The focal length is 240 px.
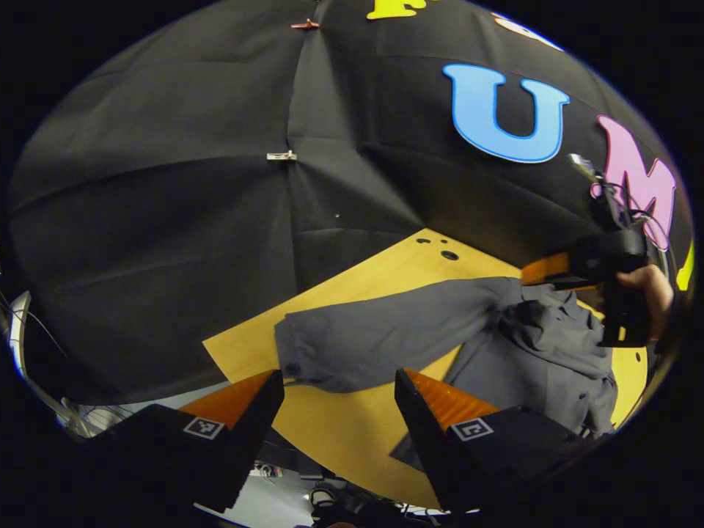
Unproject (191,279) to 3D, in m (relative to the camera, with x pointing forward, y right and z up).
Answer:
(0.564, -0.462, -0.047)

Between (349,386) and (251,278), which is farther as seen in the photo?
(251,278)

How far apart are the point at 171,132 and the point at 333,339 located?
0.657 m

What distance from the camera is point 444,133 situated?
513 millimetres

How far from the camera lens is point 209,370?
0.700m

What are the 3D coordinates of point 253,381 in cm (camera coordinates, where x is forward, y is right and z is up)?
(11.5, -5.8, -8.0)

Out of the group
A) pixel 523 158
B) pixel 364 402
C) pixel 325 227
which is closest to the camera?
pixel 364 402

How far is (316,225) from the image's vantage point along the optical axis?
77.0cm

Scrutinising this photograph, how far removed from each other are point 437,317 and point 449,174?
0.466 m

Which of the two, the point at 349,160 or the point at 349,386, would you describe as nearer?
the point at 349,386

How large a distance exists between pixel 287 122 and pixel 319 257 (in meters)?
0.527

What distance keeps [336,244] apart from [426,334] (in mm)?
557

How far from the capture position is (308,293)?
1.410ft

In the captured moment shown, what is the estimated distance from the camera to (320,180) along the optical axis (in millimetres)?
706

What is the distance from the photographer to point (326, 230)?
793 millimetres

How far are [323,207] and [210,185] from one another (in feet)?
1.217

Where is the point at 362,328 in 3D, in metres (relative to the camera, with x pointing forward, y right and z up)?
(0.346, 0.017, -0.113)

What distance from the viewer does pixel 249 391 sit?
4.00 inches

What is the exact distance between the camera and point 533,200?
0.456 m

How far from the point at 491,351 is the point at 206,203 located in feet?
2.442

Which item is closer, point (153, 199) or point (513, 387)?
point (513, 387)

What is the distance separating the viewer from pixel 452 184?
0.606 m

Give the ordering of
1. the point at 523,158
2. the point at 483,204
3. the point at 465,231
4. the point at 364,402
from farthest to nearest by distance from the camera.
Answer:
1. the point at 465,231
2. the point at 483,204
3. the point at 523,158
4. the point at 364,402
